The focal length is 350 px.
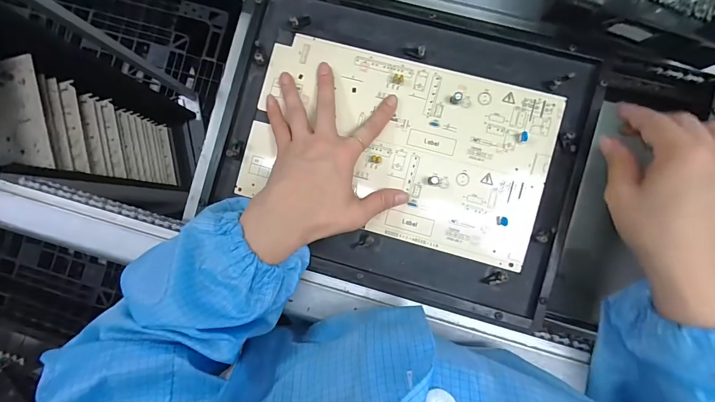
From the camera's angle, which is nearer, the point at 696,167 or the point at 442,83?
the point at 696,167

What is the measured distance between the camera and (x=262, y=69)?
1.153ft

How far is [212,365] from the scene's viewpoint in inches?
11.60

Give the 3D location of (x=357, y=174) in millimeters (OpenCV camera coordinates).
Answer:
(0, -27, 344)

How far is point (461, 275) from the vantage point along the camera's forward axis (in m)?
0.338

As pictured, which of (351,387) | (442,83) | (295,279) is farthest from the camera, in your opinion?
(442,83)

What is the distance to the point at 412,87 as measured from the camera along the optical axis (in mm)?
343

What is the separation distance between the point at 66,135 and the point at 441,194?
656mm

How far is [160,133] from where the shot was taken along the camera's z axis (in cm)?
88.9

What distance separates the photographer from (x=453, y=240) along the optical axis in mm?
339

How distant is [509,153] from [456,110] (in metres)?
0.067

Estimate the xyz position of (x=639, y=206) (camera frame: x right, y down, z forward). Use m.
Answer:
(0.204, 0.004, 0.249)

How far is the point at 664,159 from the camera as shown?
0.240m

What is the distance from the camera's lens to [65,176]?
1.712 ft

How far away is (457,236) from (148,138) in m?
0.808

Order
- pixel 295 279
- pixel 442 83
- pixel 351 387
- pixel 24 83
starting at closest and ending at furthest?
1. pixel 351 387
2. pixel 295 279
3. pixel 442 83
4. pixel 24 83

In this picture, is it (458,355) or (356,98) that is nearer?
(458,355)

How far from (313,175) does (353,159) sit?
4.4cm

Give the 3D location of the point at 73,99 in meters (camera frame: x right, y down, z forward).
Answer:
(-0.510, -0.182, 0.621)

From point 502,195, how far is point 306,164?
0.191 metres

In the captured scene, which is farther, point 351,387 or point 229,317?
point 229,317

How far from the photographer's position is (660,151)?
0.799ft

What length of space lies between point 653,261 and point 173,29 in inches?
42.90
